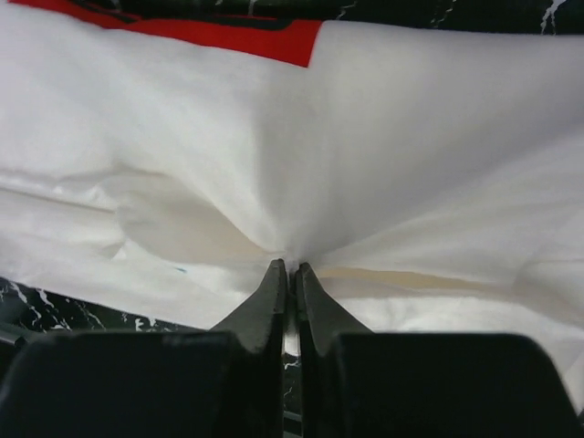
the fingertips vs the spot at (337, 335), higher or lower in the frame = higher
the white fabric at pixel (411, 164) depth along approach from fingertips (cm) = 4.2
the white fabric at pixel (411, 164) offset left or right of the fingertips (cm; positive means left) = -5.4
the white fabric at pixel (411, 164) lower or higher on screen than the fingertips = higher
